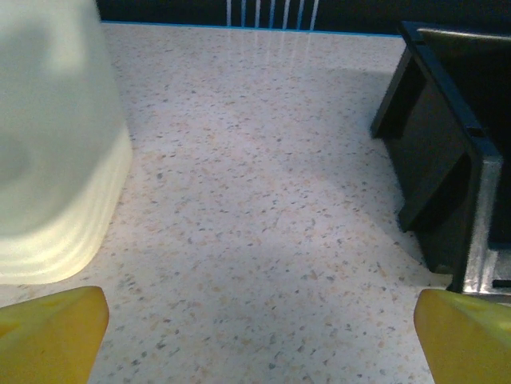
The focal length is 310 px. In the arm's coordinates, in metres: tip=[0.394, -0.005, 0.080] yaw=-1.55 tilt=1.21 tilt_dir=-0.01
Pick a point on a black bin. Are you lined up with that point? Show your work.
Black bin: pixel (447, 160)
Where the gripper would land if lowered vertically: (247, 364)
Error right in the picture ≈ 0.096 m
Error up in the picture ≈ 0.083 m
Picture right, in the arm's axes = (cos(yaw), sin(yaw)) = (cos(-1.55), sin(-1.55)) = (0.021, -1.000)
Picture up, in the arm's axes = (-sin(yaw), cos(yaw)) = (1.000, 0.021)
Move = error right × picture right + error up × picture up = 0.096 × (0.021, -1.000) + 0.083 × (1.000, 0.021) = (0.085, -0.094) m
New position = tip + move = (0.394, -0.005) + (0.085, -0.094) = (0.479, -0.099) m
Length of the move = √(0.085² + (-0.094)²) = 0.127 m
Lined up (within 0.02 m)? 0.127 ≥ 0.02, so no
